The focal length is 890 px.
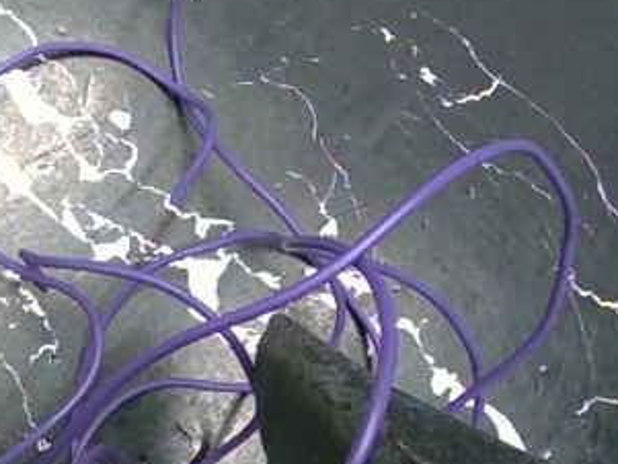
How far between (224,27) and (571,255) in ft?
0.310

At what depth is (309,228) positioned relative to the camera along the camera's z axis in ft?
0.655

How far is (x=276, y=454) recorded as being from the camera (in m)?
0.138

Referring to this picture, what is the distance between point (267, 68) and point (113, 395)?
0.263 feet

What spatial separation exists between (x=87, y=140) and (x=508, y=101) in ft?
0.327

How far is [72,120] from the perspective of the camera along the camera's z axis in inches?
7.27

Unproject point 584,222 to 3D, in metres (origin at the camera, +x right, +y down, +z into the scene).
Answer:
(0.061, -0.002, 0.224)

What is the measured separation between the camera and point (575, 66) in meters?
0.232

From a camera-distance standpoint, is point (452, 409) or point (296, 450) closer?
point (296, 450)

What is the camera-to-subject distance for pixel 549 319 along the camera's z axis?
0.710 feet

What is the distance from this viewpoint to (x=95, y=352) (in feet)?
0.584

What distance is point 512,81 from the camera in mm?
225

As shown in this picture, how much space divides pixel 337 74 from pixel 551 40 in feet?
0.182

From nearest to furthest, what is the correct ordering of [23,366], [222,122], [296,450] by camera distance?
[296,450] → [23,366] → [222,122]

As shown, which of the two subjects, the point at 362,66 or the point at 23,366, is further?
the point at 362,66

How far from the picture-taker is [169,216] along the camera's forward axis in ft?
0.619

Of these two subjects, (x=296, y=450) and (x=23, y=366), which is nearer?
(x=296, y=450)

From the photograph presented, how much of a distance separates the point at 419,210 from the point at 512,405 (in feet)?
0.153

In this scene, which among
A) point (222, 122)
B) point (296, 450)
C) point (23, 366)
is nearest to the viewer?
point (296, 450)

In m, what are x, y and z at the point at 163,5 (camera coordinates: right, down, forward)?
(-0.033, -0.051, 0.197)

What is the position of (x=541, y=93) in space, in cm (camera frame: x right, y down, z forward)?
(5.2, -3.3, 22.7)

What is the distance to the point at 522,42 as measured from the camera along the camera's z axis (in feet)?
0.748

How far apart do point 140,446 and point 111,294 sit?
0.031 meters
